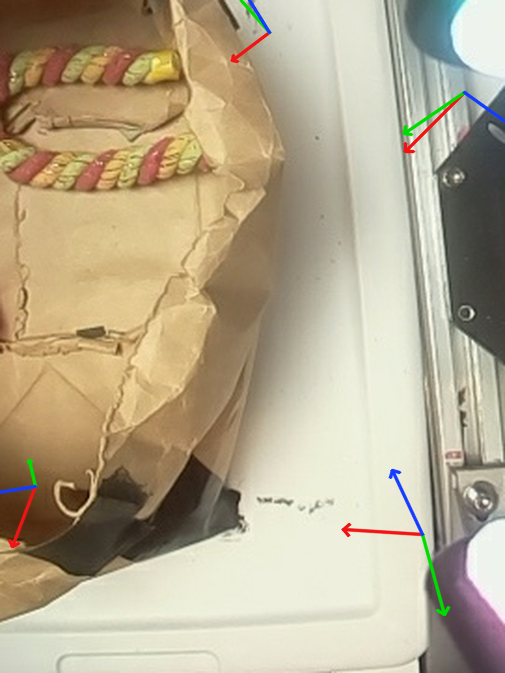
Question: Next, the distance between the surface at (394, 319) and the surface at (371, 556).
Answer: 116 mm

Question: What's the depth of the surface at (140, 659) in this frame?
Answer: 315 mm

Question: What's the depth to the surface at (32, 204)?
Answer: 301 mm

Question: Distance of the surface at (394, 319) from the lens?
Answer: 291 mm

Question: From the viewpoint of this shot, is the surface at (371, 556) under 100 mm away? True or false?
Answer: false

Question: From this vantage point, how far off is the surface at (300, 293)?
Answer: 293 mm

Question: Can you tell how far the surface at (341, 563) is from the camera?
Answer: 303 mm

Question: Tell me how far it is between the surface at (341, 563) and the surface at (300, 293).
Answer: 134 mm

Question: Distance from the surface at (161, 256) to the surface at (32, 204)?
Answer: 71 mm

